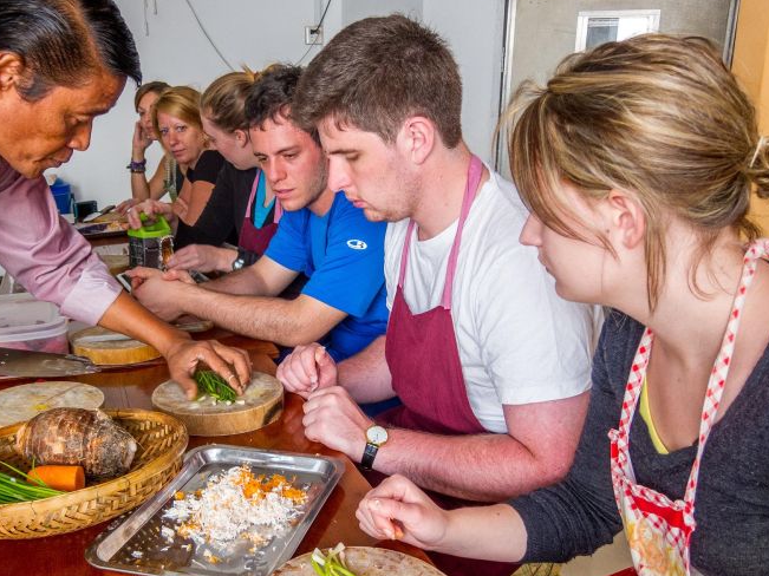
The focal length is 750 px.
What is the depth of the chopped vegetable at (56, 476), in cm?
136.3
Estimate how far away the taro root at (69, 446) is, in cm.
141.1
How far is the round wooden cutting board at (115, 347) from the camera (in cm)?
225.2
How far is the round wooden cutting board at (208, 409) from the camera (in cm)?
178.2
